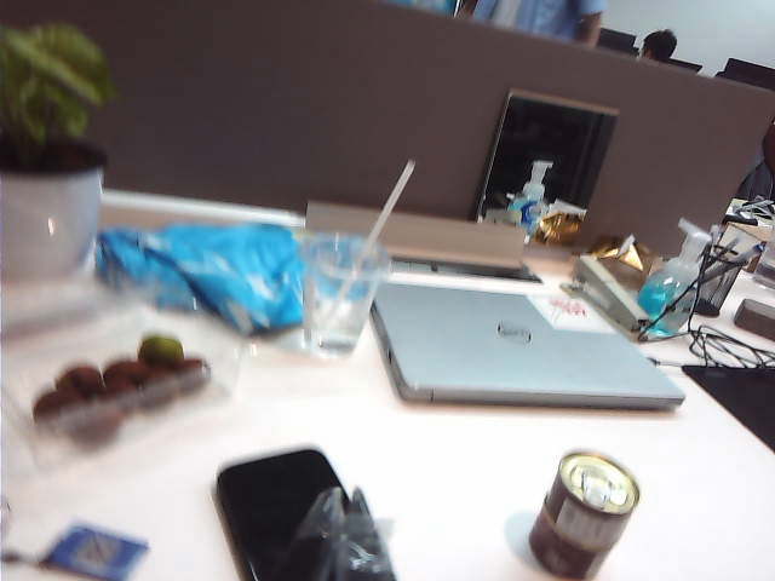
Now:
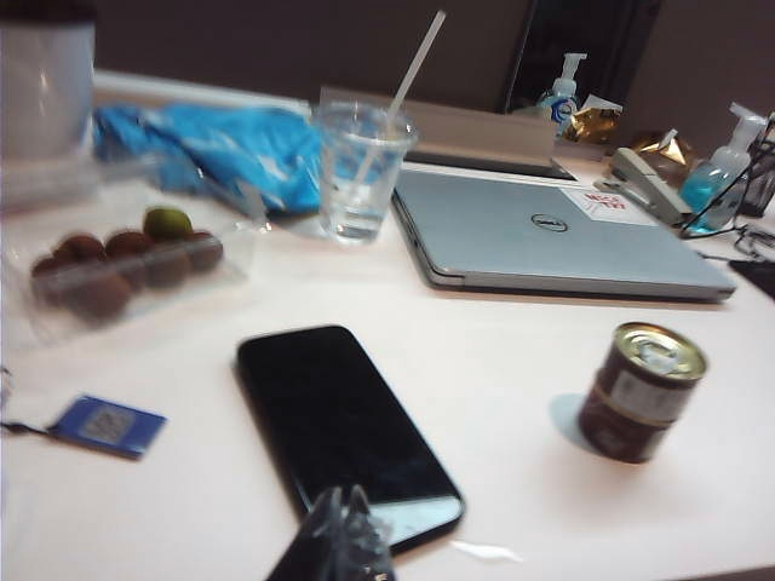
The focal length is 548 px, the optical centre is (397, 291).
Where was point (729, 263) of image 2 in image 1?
[682, 368]
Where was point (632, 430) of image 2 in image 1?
[576, 555]
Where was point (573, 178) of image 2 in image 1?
[540, 280]
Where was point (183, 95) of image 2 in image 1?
[181, 209]
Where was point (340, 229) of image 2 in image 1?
[321, 343]
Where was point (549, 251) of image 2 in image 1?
[512, 363]
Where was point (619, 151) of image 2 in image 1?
[581, 259]
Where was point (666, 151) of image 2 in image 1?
[625, 258]
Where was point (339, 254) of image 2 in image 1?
[318, 368]
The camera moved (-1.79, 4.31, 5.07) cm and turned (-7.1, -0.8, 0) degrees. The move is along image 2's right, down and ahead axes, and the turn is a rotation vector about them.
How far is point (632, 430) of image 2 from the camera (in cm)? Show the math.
In image 1: (576, 555)
Lens distortion: small
Corrected for the turn = (576, 555) rotated by (7.1, 0.8, 0) degrees = (575, 477)
Shift in x = 575 - 632 = -57 px
Pixels from centre = 575 - 397 = 178 px
Depth = (focal length * move right - pixels from centre * move ahead) / shift = (548 * (-1.79) - 178 * 5.07) / (-57) = (-980.92 - 902.46) / (-57) = -1883.38 / (-57) = 33.0 cm
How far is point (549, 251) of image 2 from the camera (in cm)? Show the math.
In image 1: (512, 363)
Lens distortion: small
Corrected for the turn = (512, 363) rotated by (7.1, 0.8, 0) degrees = (519, 295)
Shift in y = 295 - 251 = 44 px
Pixels from centre = 295 - 291 = 4 px
Depth = (focal length * move down - pixels from centre * move ahead) / shift = (548 * 4.31 - 4 * 5.07) / 44 = (2361.88 - 20.28) / 44 = 2341.6 / 44 = 53.2 cm
